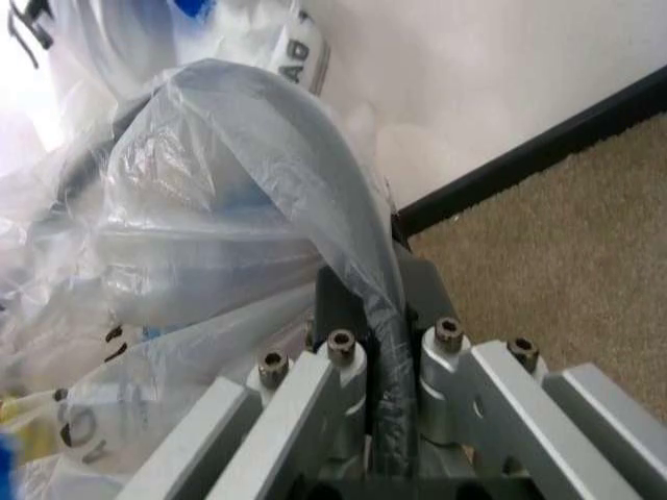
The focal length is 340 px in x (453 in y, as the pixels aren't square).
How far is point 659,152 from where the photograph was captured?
378 mm

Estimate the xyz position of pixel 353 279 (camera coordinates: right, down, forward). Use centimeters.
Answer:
(0.7, 0.6, 10.4)

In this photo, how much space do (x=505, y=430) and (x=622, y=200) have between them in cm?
44.4

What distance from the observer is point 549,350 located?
37.8 cm

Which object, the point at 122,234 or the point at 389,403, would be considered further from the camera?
the point at 122,234

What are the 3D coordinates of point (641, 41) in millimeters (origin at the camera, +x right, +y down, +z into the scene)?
(317, -162, 339)

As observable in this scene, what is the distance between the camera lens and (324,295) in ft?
0.347

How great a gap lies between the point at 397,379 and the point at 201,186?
0.097 metres

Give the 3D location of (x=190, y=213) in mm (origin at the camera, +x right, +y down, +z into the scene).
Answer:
(-60, -13, 144)

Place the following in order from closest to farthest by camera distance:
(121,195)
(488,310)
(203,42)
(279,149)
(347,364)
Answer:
(347,364) < (279,149) < (121,195) < (203,42) < (488,310)

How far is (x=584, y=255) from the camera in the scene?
0.388 meters

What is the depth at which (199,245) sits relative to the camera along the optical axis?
143 millimetres

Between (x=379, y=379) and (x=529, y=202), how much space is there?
43.2cm

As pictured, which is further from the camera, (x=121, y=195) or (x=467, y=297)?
(x=467, y=297)

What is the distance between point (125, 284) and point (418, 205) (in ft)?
1.319

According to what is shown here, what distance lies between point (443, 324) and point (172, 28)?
267 mm

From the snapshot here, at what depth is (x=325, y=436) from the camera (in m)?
0.077

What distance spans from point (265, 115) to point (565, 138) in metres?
0.433

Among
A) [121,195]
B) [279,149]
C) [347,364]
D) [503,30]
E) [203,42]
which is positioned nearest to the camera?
[347,364]

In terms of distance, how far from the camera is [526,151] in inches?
16.61

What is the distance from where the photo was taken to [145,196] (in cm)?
14.7

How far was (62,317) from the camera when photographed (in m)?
0.171
